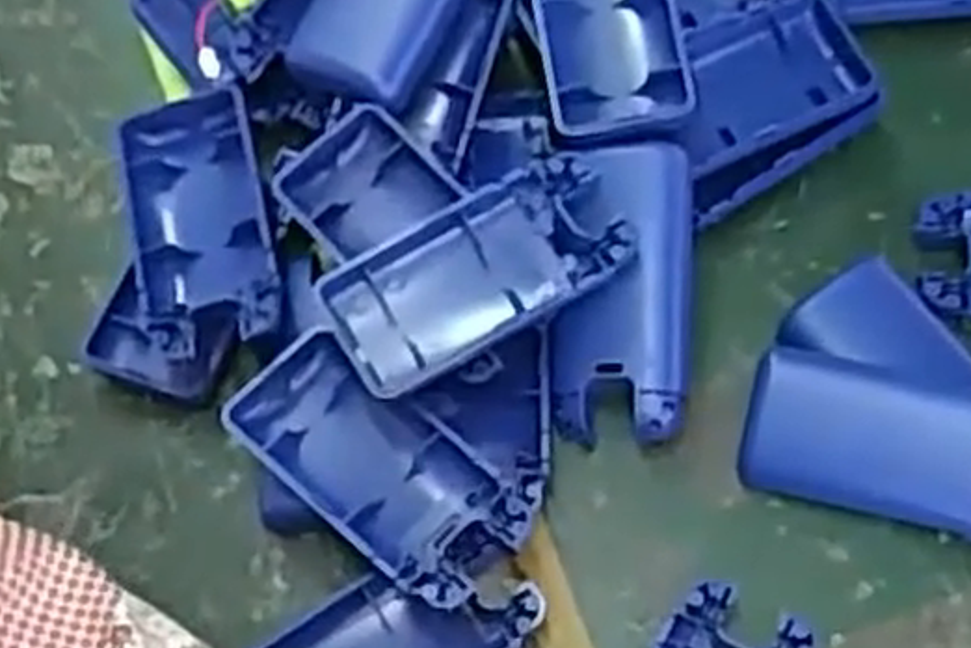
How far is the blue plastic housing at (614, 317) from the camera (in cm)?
41.1
